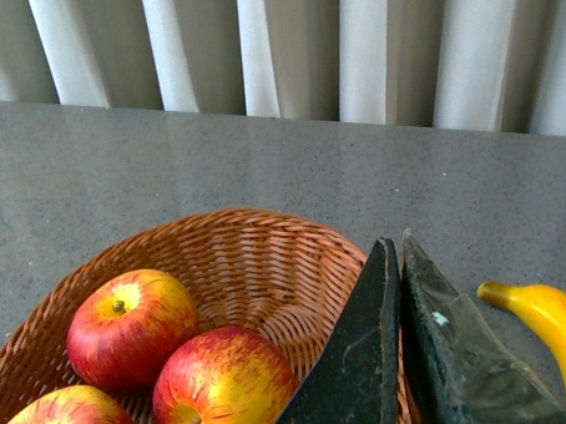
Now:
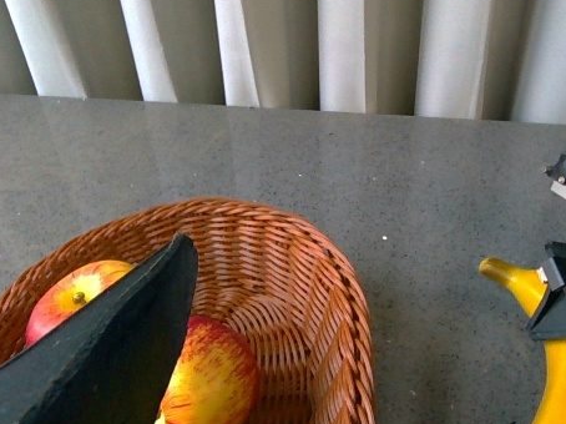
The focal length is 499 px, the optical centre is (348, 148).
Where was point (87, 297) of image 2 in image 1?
[127, 306]
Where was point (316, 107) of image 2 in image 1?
[336, 118]
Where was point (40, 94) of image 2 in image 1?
[63, 103]
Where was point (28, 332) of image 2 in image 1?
[69, 339]
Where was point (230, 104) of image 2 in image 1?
[250, 114]
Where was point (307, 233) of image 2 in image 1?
[339, 244]
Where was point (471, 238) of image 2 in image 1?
[496, 251]
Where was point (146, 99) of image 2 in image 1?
[168, 109]
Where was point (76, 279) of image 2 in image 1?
[115, 288]
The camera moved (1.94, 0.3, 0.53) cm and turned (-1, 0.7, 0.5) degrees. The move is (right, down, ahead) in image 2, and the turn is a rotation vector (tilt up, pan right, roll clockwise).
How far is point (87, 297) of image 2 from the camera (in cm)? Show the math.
In image 1: (127, 306)
Lens distortion: small
With the camera's turn undone = (127, 306) rotated by (1, -0.7, -0.5) degrees = (122, 299)
Parallax in x = 122 − 87 = 35 px
Pixels from centre = 122 − 348 = -226 px
Depth = (focal length × move right − pixels from centre × move ahead) ÷ parallax = (499 × 1.94 − (-226) × 0.53) ÷ 35 = (968.06 − (-119.78)) ÷ 35 = 1087.84 ÷ 35 = 31.1 cm
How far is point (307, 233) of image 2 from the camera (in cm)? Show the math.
In image 1: (339, 244)
Lens distortion: small
With the camera's turn undone = (339, 244) rotated by (1, -0.7, -0.5) degrees = (334, 235)
Parallax in x = 334 − 307 = 27 px
Pixels from centre = 334 − 348 = -14 px
Depth = (focal length × move right − pixels from centre × move ahead) ÷ parallax = (499 × 1.94 − (-14) × 0.53) ÷ 27 = (968.06 − (-7.42)) ÷ 27 = 975.48 ÷ 27 = 36.1 cm
